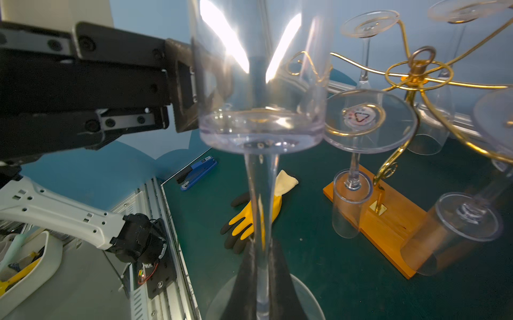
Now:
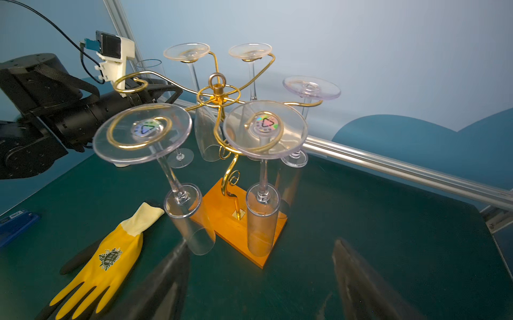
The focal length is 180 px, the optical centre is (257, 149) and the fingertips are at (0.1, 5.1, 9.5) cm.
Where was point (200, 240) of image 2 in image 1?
[348, 225]
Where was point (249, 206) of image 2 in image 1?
[441, 217]
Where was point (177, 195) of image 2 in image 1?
[352, 179]
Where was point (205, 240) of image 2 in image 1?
[353, 227]
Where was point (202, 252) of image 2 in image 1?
[345, 235]
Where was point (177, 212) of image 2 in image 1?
[348, 197]
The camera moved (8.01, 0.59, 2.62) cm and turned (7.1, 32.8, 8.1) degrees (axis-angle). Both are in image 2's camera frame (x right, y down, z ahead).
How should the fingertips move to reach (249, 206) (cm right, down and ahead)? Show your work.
Match in image 1: (441, 217)
Lens distortion: small
Corrected for the turn = (441, 217) rotated by (-7.1, -32.8, -8.1) degrees = (308, 205)
Parallax in x = 308 - 249 = 59 px
Pixels from centre = 308 - 257 = 51 px
Depth = (focal length * move right - pixels from centre * move ahead) / parallax = (180 * 8.01 - 51 * 2.62) / 59 = (1441.8 - 133.62) / 59 = 1308.18 / 59 = 22.2 cm
Right of the camera ≈ -1.0 cm
Down from the camera ≈ 6.6 cm
From the fingertips = (right, down, depth) - fingertips = (-1.0, 6.6, 22.2) - (0.1, 5.1, 9.5) = (-1.1, 1.5, 12.7) cm
Would the fingertips close on that exact spot? no
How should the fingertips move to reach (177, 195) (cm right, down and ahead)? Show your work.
Match in image 1: (352, 179)
Lens distortion: small
Corrected for the turn = (352, 179) rotated by (-7.1, -32.8, -8.1) degrees = (247, 192)
Parallax in x = 247 - 177 = 70 px
Pixels from centre = 247 - 257 = -10 px
Depth = (focal length * move right - pixels from centre * move ahead) / parallax = (180 * 8.01 - (-10) * 2.62) / 70 = (1441.8 - (-26.2)) / 70 = 1468 / 70 = 21.0 cm
Right of the camera ≈ -9.3 cm
Down from the camera ≈ 5.0 cm
From the fingertips = (right, down, depth) - fingertips = (-9.3, 5.0, 21.0) - (0.1, 5.1, 9.5) = (-9.4, -0.1, 11.5) cm
Would the fingertips close on that exact spot? no
